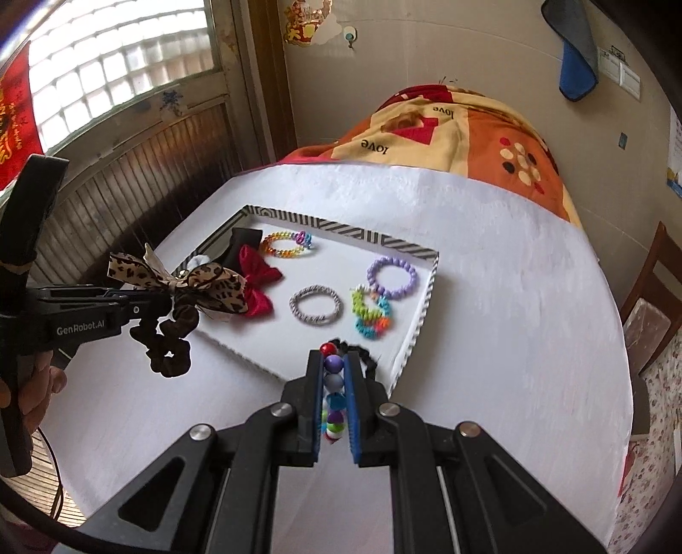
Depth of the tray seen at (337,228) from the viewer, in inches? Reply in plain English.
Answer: In this image, the depth of the tray seen at (337,228) is roughly 14.7 inches.
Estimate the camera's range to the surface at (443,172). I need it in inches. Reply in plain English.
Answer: The camera is separated from the surface at (443,172) by 15.0 inches.
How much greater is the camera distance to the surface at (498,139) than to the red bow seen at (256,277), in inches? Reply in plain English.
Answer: How much farther the surface at (498,139) is than the red bow seen at (256,277) from the camera: 3.0 inches.
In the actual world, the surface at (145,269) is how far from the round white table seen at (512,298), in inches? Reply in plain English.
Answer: The Euclidean distance from the surface at (145,269) to the round white table seen at (512,298) measures 16.9 inches.
